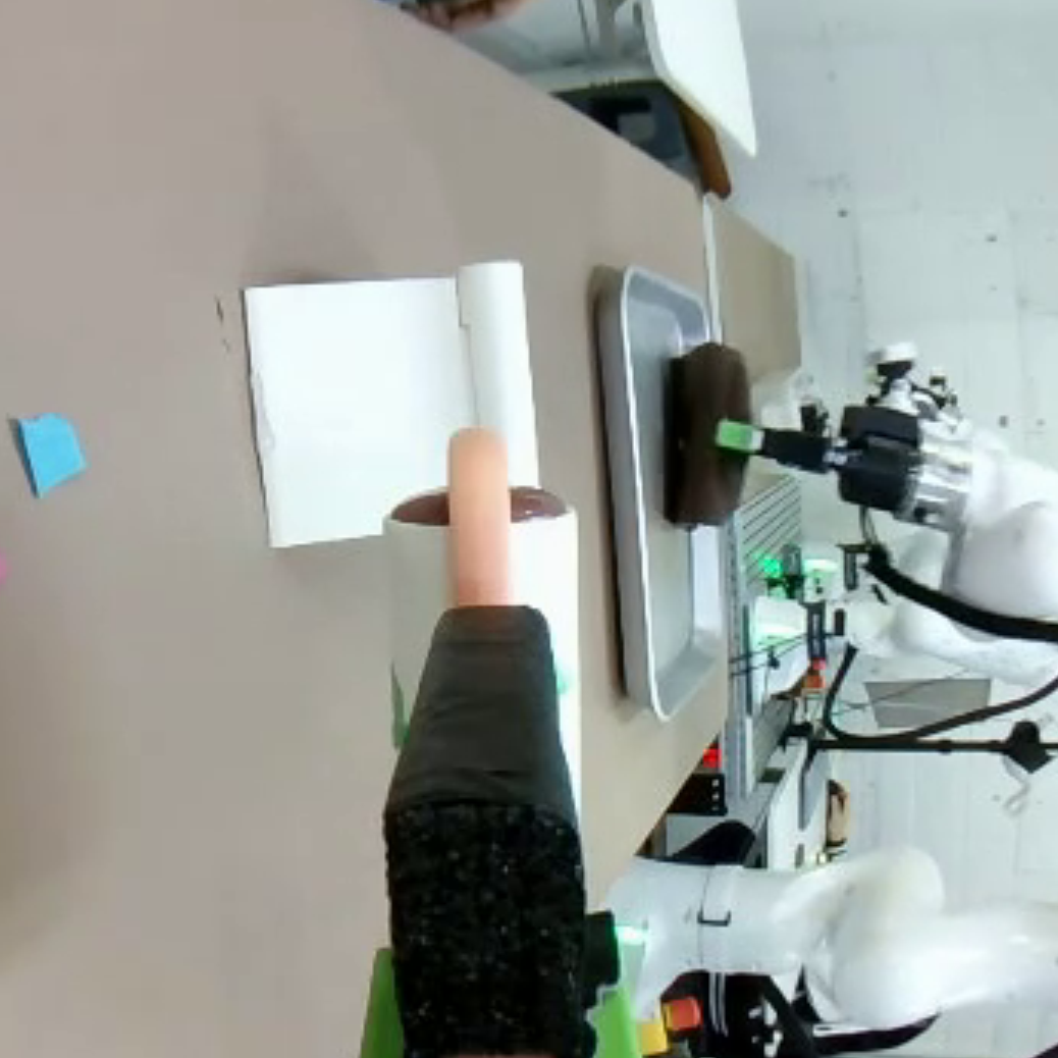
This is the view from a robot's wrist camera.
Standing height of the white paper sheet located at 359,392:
86 mm
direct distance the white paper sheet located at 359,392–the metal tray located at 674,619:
614 mm
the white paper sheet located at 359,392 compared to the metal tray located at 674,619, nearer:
the white paper sheet
